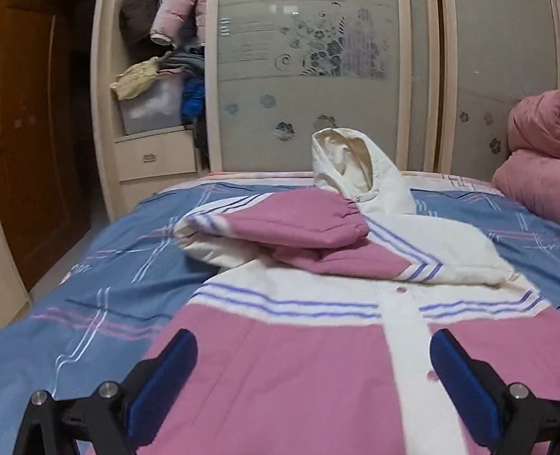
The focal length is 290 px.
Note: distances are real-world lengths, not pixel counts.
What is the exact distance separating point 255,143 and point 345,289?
0.879m

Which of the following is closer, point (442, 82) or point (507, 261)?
point (507, 261)

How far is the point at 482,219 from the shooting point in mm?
614

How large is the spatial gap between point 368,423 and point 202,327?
0.650ft

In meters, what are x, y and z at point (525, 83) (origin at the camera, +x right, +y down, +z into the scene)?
(1.157, -0.751, 0.863)

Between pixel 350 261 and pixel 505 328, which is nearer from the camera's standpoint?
pixel 505 328

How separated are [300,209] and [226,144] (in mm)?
761

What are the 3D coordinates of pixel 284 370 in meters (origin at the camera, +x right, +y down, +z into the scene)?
(0.002, 0.136, 0.248)

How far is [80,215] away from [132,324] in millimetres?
2125

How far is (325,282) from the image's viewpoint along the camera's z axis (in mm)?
399

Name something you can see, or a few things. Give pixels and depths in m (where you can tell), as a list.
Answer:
- blue striped cover [81, 298]: 0.346 m
- brown door [30, 126]

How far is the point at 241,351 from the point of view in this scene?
0.881ft

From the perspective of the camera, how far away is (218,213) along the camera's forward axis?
394 millimetres

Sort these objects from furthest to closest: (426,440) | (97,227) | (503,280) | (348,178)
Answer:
(97,227), (348,178), (503,280), (426,440)

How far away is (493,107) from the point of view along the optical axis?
3.124 feet

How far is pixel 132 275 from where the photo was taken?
1.471 feet

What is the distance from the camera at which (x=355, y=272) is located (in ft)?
1.344

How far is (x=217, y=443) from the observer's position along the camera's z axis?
0.170 meters
